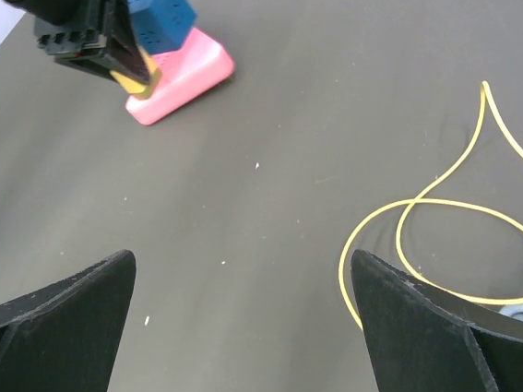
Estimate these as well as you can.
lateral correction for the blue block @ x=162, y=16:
Left by 93 mm.
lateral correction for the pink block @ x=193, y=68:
Left by 61 mm.
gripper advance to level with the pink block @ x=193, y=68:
301 mm.
